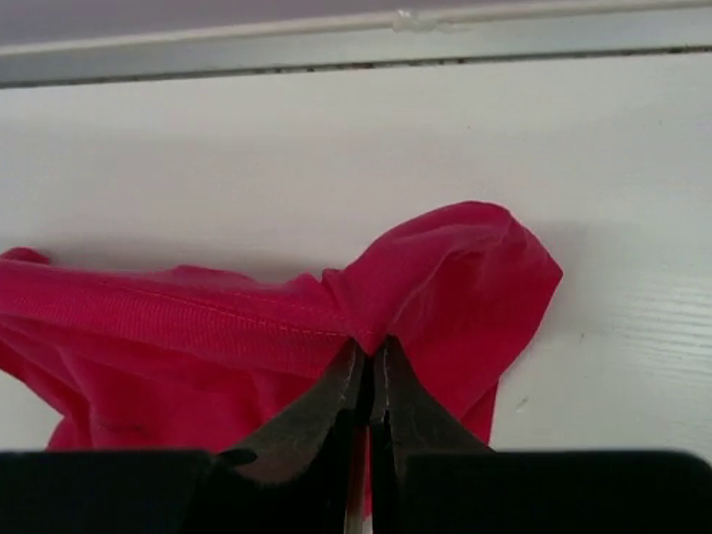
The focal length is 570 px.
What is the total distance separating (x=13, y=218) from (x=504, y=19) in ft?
1.243

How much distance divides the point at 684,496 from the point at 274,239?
1.090 ft

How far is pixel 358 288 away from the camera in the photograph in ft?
0.507

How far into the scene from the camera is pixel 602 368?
27.5 centimetres

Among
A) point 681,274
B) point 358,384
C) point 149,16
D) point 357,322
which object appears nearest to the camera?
point 358,384

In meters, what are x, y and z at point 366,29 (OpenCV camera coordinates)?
(0.006, -0.145, 0.346)

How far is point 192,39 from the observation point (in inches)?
15.55

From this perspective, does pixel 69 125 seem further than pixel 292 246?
Yes

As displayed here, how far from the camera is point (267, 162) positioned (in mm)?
361

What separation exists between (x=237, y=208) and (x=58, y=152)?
0.164 meters

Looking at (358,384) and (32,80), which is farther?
(32,80)

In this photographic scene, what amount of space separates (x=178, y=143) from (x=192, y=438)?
193mm

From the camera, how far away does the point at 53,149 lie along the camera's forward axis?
43.3 centimetres

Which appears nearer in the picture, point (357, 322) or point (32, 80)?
point (357, 322)

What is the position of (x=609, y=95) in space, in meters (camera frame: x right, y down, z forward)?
(0.132, -0.090, 0.286)

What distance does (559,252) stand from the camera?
288 millimetres

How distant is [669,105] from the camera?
0.899ft

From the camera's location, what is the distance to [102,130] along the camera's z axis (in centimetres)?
41.6

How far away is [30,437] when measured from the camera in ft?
1.363

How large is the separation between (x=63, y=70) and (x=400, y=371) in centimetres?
43.1

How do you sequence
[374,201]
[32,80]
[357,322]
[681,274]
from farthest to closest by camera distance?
[32,80] > [374,201] > [681,274] > [357,322]

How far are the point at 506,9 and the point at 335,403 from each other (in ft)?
0.940

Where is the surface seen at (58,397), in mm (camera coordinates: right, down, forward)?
(-189, 83, 370)
